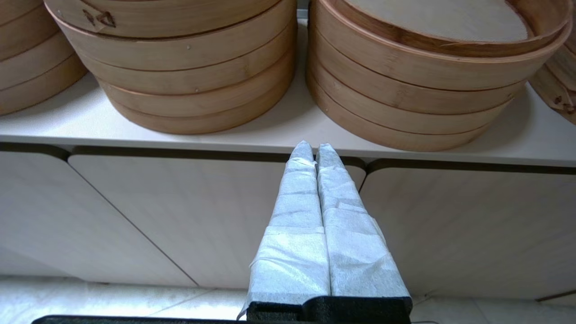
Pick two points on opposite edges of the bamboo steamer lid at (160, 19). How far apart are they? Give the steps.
Real span ≈ 18.8 cm
Edges: (60, 19), (248, 19)
Span in the image = 248 - 60 = 188 px
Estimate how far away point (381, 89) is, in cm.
30.5
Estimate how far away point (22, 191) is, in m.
0.511
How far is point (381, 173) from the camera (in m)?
0.400
